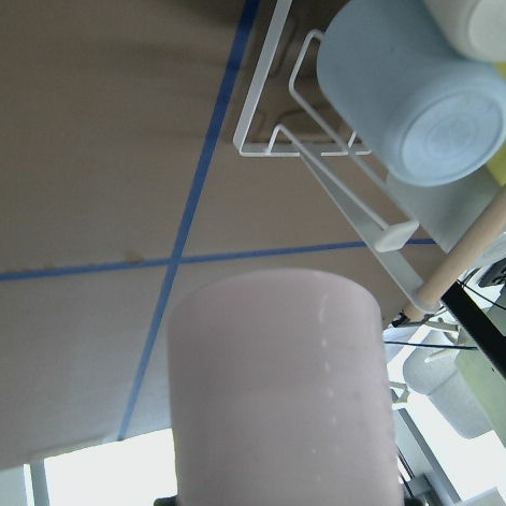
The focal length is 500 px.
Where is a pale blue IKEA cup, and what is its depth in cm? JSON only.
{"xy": [432, 111], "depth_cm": 20.0}
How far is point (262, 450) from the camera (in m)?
0.109
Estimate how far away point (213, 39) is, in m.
0.314
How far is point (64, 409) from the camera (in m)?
0.593
